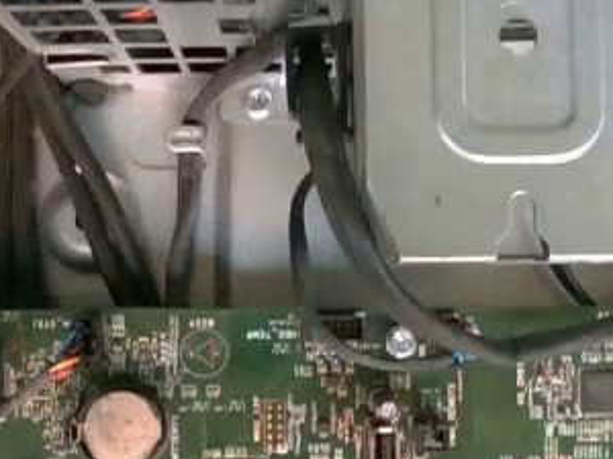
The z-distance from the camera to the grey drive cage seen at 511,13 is 0.131 m.
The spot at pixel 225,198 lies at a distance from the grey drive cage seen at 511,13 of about 0.113 m.
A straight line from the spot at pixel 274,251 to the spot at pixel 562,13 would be 0.113 m long.
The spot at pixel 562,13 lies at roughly 0.131 m from the camera.
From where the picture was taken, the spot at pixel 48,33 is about 0.182 m away.
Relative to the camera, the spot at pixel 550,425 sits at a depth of 0.208 m.
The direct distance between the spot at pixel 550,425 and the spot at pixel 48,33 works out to 0.155 m.
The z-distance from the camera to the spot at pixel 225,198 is 0.226 m.
